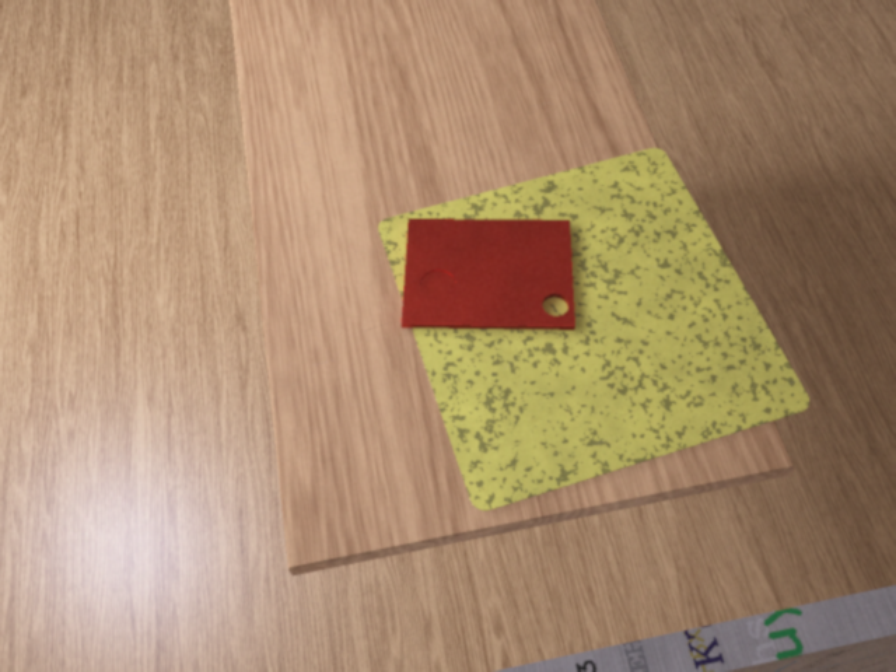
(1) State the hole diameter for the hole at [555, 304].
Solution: 1.2 inches
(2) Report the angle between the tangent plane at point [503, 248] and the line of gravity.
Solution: 90°
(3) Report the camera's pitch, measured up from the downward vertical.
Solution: 30°
